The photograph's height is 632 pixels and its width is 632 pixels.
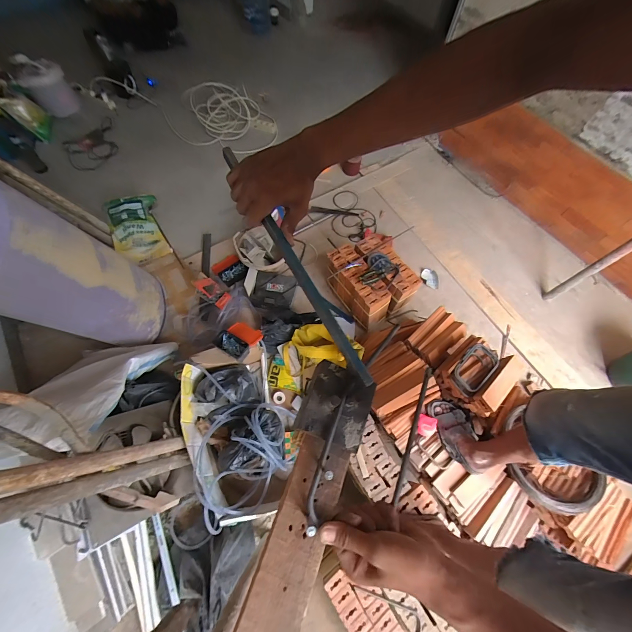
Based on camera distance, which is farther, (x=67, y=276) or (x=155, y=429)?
(x=155, y=429)

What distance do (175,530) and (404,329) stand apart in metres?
1.174

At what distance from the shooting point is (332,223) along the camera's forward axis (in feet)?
5.544

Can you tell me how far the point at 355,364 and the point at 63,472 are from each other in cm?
67.6

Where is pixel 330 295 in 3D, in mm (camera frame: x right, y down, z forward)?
(76, -109, 1518)

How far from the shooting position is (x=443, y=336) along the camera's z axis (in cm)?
115.0

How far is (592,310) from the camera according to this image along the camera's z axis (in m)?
1.444

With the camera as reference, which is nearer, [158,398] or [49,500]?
[49,500]

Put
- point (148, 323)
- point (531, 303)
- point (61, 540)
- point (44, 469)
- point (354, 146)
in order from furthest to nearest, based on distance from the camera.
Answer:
point (531, 303) > point (148, 323) > point (61, 540) > point (44, 469) > point (354, 146)

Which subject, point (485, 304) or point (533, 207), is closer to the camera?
point (485, 304)

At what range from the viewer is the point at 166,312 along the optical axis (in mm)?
1376

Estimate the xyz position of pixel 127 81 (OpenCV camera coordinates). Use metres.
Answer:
(-1.249, -1.554, 1.936)

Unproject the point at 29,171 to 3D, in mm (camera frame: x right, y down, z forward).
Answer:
(-1657, -833, 1693)

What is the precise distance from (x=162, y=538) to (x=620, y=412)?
4.336 feet

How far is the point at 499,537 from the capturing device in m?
0.957

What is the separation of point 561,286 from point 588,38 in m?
1.603

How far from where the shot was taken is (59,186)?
5.739 feet

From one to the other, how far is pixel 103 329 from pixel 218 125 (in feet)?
5.039

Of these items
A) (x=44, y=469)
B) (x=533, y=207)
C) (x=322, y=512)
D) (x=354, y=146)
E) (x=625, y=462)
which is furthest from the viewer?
(x=533, y=207)

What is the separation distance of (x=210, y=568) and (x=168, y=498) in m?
0.246

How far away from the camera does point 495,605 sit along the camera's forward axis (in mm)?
271

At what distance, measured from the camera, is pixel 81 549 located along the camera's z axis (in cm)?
87.8

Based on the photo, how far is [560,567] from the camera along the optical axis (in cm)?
49.2
